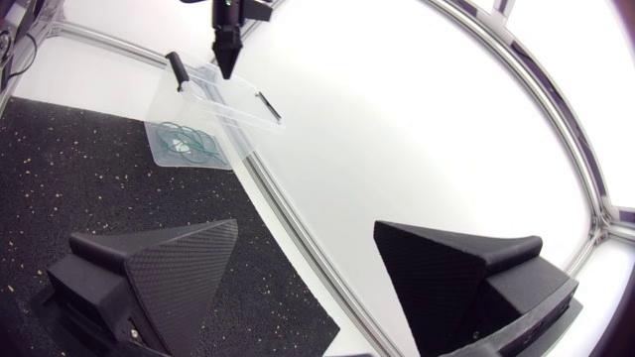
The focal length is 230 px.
Distance of the spot at pixel (350, 27) from the lens (mm)?
585 millimetres

distance from camera to the spot at pixel (406, 322) (mm)?
461 millimetres

What distance separates the spot at pixel (355, 240) from the camera (mm)?
551 millimetres

In three-dimensional space, how far apart are the spot at pixel (290, 323) and the spot at pixel (160, 107) (mm)?
476 millimetres

what is the distance from camera to the spot at pixel (425, 63) minus the distance to the spot at pixel (290, 323)
Measure in mm.
148 millimetres

What distance separates the spot at pixel (160, 107) from the camera (mm)?
357 millimetres

Tell me how far into the scene the spot at pixel (241, 326) sits, measured from the camera. Measure in mm.
271 millimetres

